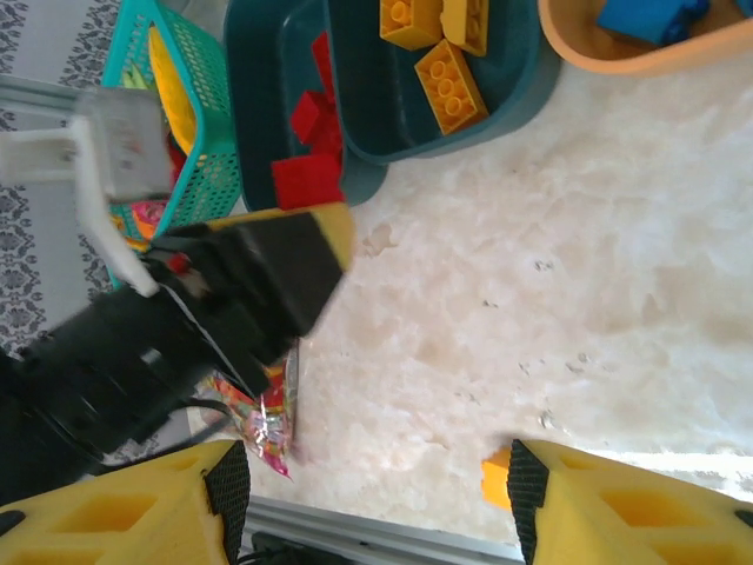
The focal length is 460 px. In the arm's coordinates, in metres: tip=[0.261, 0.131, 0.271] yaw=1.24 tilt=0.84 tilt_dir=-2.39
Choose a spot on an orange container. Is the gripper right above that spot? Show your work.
Orange container: at (722, 34)
Where the gripper would land: (678, 315)
Offset right in the picture ≈ 0.024 m
Offset up in the picture ≈ 0.135 m
Picture right, in the arm's axes = (cos(yaw), sin(yaw)) = (cos(1.24), sin(1.24)) = (0.325, 0.946)
Picture up, in the arm's axes = (-sin(yaw), cos(yaw)) = (-0.946, 0.325)
Move = offset right * picture right + offset up * picture up = 0.024 * (0.325, 0.946) + 0.135 * (-0.946, 0.325) = (-0.120, 0.067) m
New position = tip + move = (0.261, 0.131) + (-0.120, 0.067) = (0.141, 0.198) m
Length of the move = sqrt((-0.120)^2 + 0.067^2) = 0.137 m
Lined up (within 0.02 m)? 0.137 >= 0.02, so no
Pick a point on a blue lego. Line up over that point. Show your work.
Blue lego: at (660, 22)
Where the gripper would land: (678, 315)
Offset right in the picture ≈ -0.007 m
Offset up in the picture ≈ 0.160 m
Picture right, in the arm's axes = (cos(yaw), sin(yaw)) = (cos(1.24), sin(1.24)) = (0.325, 0.946)
Picture up, in the arm's axes = (-sin(yaw), cos(yaw)) = (-0.946, 0.325)
Move = offset right * picture right + offset up * picture up = -0.007 * (0.325, 0.946) + 0.160 * (-0.946, 0.325) = (-0.154, 0.045) m
New position = tip + move = (0.261, 0.131) + (-0.154, 0.045) = (0.107, 0.176) m
Length of the move = sqrt((-0.154)^2 + 0.045^2) = 0.160 m
Lined up before moving (within 0.02 m)? 0.160 >= 0.02, so no
